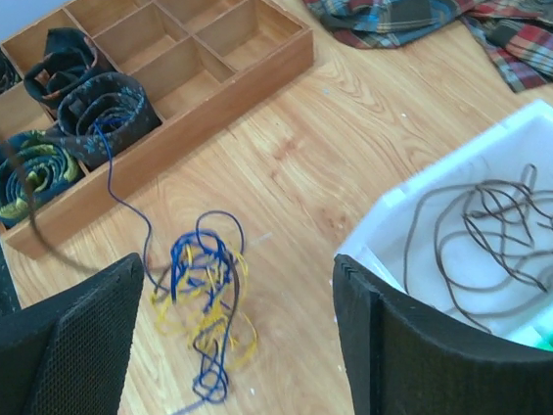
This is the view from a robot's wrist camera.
[request] To bring the plaid cloth at (385, 12) to the middle of the view, should the image content be dragged left or right?
[reply] left
[request] If the white plastic bin at (537, 138) were knocked straight sideways toward the closer of the photo's left and right edges, which edge would it head for, left or right?
[reply] right
[request] Looking at a transparency of this image from the side where it reads correctly, is the white plastic bin at (537, 138) to the left or right?
[reply] right
